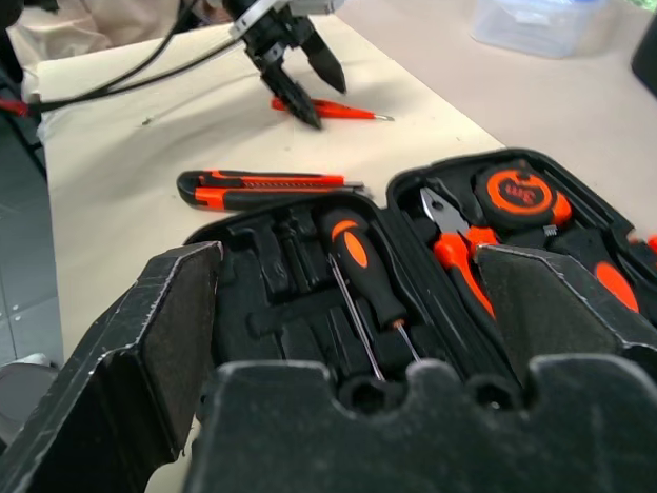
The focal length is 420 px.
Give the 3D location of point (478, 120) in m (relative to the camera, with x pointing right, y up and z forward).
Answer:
(0.139, 0.117, 0.386)

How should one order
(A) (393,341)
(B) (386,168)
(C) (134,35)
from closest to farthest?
1. (A) (393,341)
2. (B) (386,168)
3. (C) (134,35)

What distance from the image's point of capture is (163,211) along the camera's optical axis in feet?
1.065

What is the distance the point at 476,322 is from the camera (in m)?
0.228

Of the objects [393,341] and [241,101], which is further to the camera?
[241,101]

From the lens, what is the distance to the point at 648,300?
232 mm

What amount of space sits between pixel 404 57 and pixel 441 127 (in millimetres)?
146

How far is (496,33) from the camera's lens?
47.3cm

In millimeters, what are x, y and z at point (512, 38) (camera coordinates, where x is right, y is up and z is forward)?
(207, 234, 466)

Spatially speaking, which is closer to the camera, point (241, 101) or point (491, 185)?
point (491, 185)

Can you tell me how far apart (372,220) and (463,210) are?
0.063 meters

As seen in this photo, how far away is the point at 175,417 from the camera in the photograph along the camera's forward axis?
0.218ft

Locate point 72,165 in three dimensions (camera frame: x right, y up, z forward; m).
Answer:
(-0.228, 0.072, 0.364)

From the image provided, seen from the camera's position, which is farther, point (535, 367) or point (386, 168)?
point (386, 168)

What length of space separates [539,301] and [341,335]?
163 mm

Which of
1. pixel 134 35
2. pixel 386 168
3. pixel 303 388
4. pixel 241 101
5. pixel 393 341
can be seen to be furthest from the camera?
pixel 134 35

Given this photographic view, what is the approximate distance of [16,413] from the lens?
1.105 ft

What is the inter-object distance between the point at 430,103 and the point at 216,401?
407 millimetres

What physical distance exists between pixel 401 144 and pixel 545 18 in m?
0.237

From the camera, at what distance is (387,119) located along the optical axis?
0.390m

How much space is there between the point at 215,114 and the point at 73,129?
0.456 ft

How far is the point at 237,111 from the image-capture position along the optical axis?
1.349 ft

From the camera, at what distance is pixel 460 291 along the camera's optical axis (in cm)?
24.1
